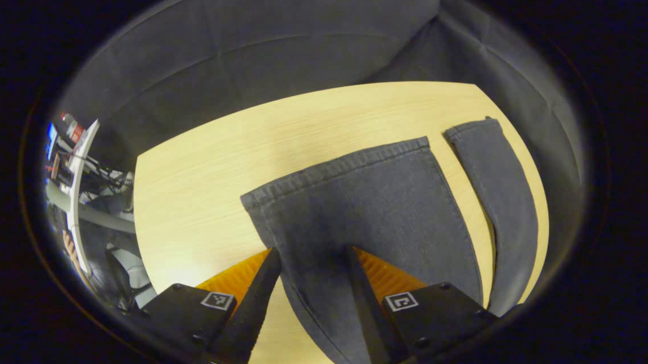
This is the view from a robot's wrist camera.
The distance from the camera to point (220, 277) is 3.3 inches.
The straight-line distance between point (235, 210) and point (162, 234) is 4.7 inches.
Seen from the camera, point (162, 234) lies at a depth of 5.9 inches.
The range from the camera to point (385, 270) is 3.9 inches.
